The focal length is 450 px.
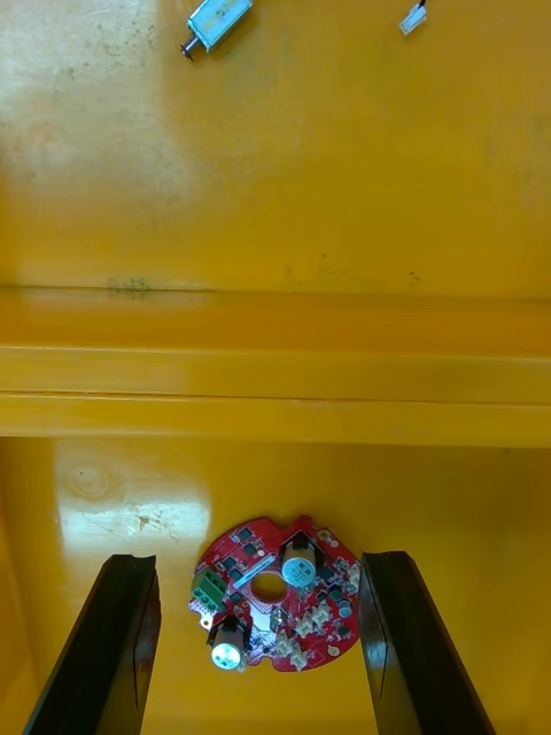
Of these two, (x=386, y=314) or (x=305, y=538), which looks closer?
(x=386, y=314)

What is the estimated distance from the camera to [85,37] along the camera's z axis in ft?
0.525

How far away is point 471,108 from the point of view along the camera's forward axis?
16.8cm

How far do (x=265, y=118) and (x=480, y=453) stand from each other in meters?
0.178

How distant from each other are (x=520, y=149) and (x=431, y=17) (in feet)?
0.192

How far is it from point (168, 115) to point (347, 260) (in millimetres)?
89

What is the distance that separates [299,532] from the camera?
223mm

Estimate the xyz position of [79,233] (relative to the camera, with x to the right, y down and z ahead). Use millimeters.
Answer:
(-75, -50, 183)

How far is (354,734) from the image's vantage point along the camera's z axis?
283mm

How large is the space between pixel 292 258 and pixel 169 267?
51mm

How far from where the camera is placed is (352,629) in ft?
0.762

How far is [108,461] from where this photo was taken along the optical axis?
217 mm

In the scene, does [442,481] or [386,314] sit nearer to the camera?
[386,314]

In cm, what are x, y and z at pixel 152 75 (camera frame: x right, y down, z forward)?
(-4.1, -10.3, 16.4)

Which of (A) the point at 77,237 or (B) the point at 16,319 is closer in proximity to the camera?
(B) the point at 16,319

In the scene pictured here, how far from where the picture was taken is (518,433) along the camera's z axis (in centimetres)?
13.9

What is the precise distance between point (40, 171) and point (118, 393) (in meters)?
0.102

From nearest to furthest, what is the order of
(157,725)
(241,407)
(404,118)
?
(241,407) < (404,118) < (157,725)

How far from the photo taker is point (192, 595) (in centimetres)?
24.5

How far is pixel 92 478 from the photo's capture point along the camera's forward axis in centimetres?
22.0

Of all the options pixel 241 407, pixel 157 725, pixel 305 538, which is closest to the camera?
pixel 241 407

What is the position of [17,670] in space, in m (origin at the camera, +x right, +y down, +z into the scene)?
(-0.136, 0.173, 0.246)

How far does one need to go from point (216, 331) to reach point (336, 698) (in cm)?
25.8
